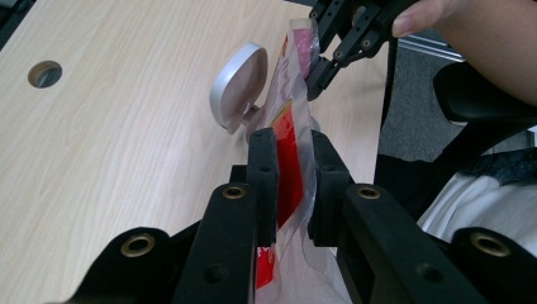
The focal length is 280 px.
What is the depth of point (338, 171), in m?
0.084
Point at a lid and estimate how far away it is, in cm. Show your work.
Position in the image: (241, 79)
Opposite edges: (215, 120), (262, 48)
Apparent size = √((262 − 215)² + (120 − 48)²) = 86 px
Physical size ≈ 7.4 cm
Distance = focal length × physical size ÷ apparent size = 280 × 7.4 ÷ 86 = 24.1 cm
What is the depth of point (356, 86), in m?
0.431
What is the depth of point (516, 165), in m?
0.382
